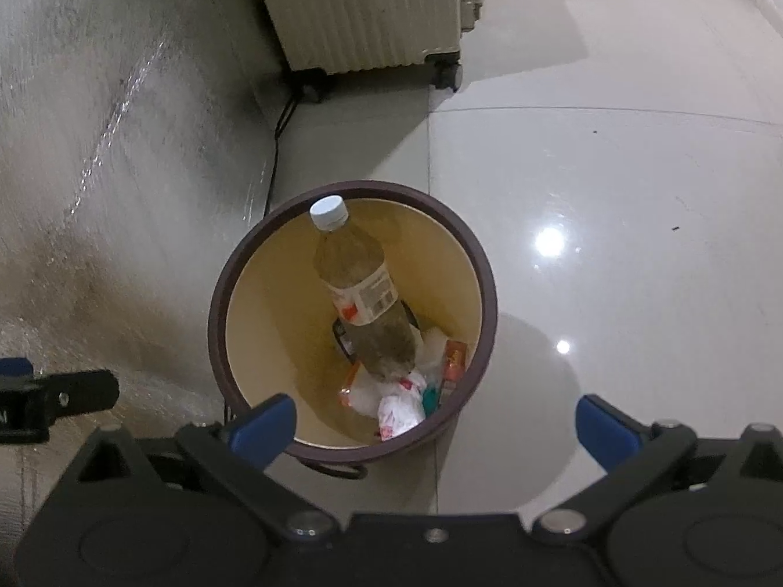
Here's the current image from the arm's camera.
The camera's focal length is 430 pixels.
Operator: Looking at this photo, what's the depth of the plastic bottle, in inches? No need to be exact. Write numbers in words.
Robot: Sixteen inches.
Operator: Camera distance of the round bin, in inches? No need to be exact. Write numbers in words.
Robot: Seventeen inches.
